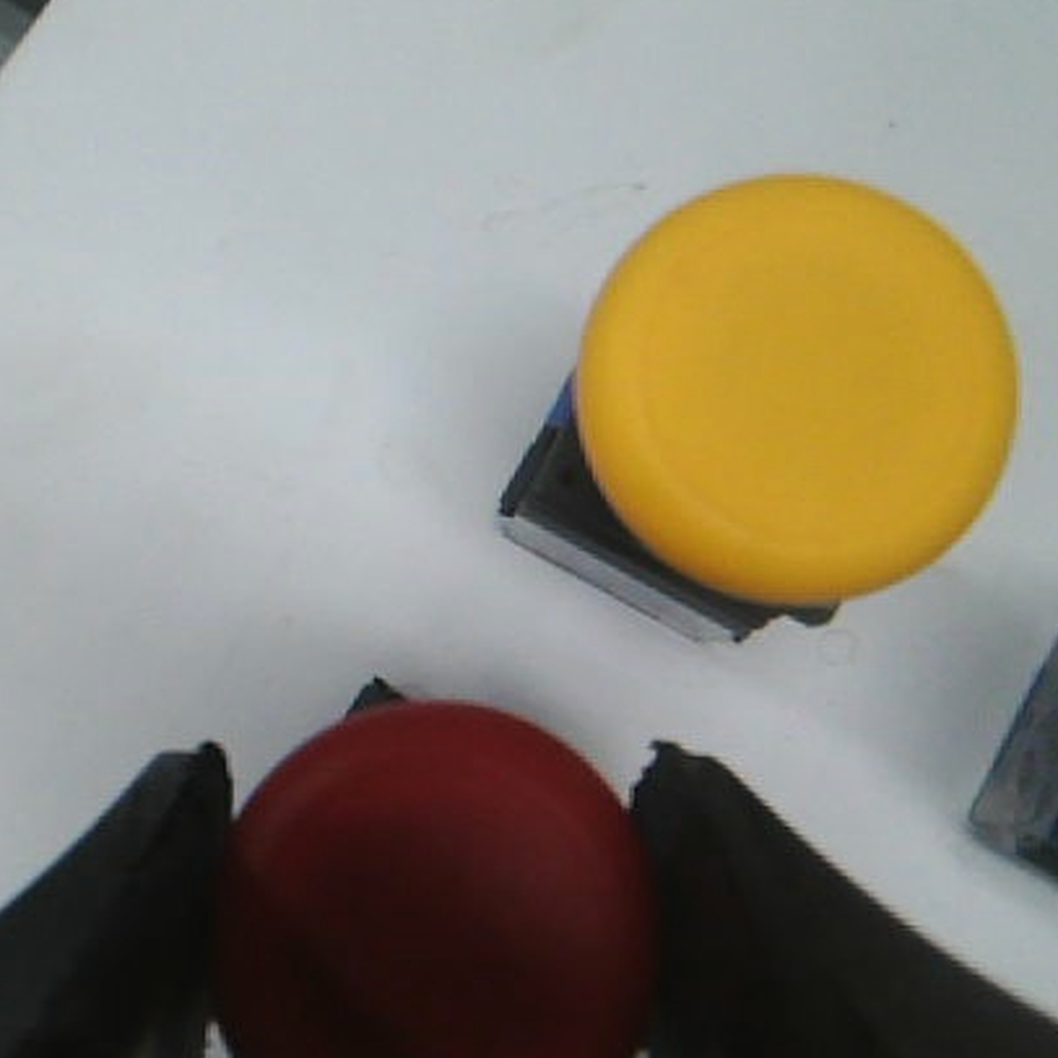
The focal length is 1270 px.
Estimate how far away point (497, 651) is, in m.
0.184
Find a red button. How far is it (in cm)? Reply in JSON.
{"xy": [435, 968], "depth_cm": 10.5}
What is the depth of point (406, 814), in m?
0.107
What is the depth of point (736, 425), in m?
0.110
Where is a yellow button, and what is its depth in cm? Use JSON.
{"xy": [799, 365], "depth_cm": 11.1}
